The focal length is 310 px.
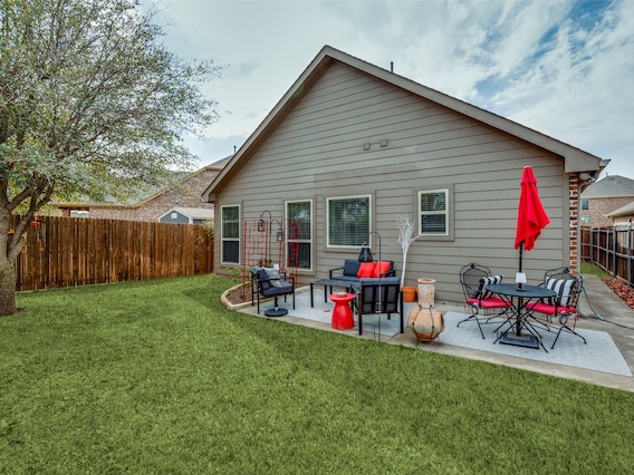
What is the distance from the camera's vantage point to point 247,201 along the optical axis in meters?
9.99

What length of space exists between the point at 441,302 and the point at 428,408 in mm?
4259

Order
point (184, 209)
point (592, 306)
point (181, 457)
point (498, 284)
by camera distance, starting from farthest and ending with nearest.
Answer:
1. point (184, 209)
2. point (592, 306)
3. point (498, 284)
4. point (181, 457)

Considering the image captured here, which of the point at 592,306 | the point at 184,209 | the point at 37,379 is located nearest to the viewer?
the point at 37,379

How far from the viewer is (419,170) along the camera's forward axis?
6.88 m

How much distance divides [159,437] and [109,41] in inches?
286

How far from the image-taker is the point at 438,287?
6696 millimetres

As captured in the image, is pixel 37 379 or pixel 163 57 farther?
pixel 163 57

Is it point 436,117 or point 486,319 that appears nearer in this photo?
point 486,319

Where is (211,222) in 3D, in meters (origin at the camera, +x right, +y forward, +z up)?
(-4.62, 13.80, 0.67)

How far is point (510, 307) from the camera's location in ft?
15.4

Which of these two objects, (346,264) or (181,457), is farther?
(346,264)

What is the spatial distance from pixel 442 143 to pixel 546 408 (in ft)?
17.4

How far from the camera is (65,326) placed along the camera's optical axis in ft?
18.3

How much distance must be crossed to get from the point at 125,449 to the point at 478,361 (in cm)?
369

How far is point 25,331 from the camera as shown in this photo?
522 centimetres

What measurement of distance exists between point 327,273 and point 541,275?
4723 mm

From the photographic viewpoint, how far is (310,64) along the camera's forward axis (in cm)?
816

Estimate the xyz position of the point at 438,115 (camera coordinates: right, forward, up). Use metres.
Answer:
(2.64, 6.65, 2.66)

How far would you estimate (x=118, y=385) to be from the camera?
336 cm

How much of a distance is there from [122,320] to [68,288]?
5.01m

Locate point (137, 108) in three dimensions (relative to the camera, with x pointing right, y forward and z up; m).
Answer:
(-3.80, 6.72, 2.74)

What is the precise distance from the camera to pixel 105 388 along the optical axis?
130 inches
